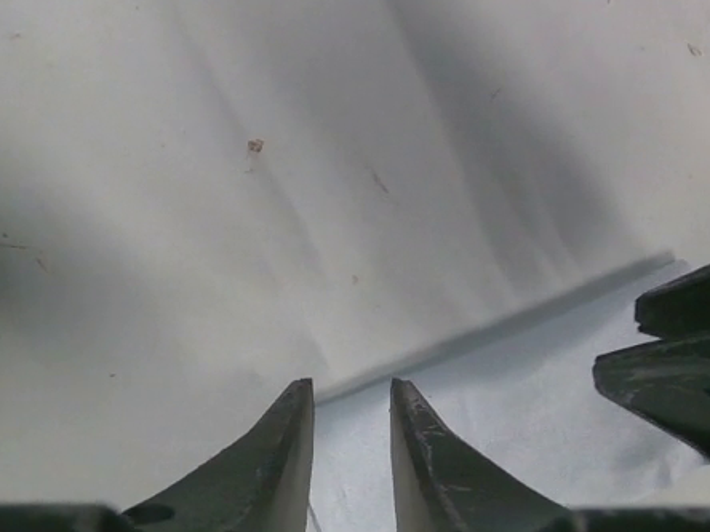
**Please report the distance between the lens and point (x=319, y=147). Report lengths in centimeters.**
18.0 cm.

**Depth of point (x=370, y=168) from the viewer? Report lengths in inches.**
7.2 in.

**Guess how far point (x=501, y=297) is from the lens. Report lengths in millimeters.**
189 mm.

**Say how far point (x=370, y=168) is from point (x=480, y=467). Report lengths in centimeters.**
11.0 cm.

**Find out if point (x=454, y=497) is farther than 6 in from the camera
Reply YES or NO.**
NO.

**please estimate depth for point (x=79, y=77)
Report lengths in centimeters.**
16.8 cm.

